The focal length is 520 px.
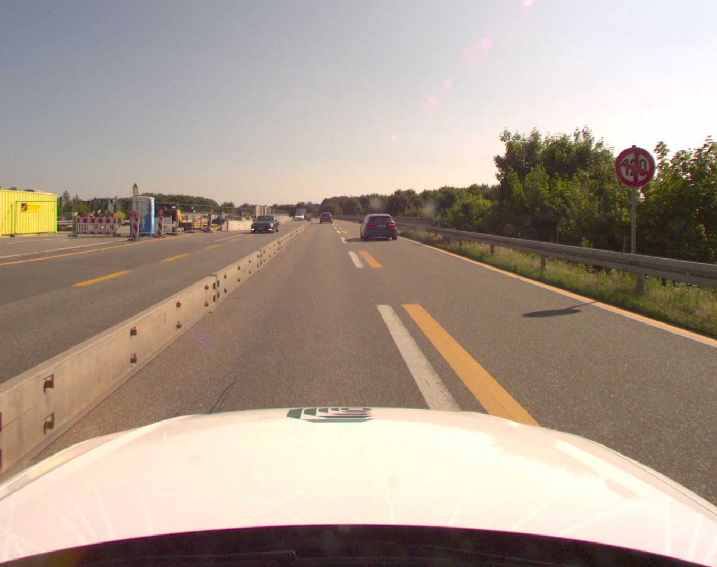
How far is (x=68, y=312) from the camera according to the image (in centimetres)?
816

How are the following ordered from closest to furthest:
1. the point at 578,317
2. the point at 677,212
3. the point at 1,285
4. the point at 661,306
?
the point at 578,317, the point at 661,306, the point at 1,285, the point at 677,212

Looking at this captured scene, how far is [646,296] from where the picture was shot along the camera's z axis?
9295 millimetres

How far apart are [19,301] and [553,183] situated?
947 inches

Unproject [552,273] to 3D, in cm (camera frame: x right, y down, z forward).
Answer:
(451, -29, 1252)

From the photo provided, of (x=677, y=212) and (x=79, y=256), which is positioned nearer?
(x=677, y=212)

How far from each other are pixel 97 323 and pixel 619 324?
7224mm

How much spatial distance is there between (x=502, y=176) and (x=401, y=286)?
68.5 ft

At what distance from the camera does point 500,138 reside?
94.5 ft

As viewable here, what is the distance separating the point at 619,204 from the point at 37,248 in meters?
21.9

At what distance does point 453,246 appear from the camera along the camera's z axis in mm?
21278

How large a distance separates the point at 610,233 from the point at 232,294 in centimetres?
1441

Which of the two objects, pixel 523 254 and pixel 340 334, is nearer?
pixel 340 334

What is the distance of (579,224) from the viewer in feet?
62.5

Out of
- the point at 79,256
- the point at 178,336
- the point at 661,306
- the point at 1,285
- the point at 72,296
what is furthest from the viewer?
the point at 79,256

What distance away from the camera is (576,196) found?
2079 centimetres

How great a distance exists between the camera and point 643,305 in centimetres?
853

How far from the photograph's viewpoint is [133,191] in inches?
1083

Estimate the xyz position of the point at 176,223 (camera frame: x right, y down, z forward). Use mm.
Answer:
(-13565, -4457, 37372)

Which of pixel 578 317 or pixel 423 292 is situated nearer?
pixel 578 317

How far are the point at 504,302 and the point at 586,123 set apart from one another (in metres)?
22.7

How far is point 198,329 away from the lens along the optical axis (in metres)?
7.04

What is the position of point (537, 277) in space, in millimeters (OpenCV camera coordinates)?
(4092, -197, 12329)
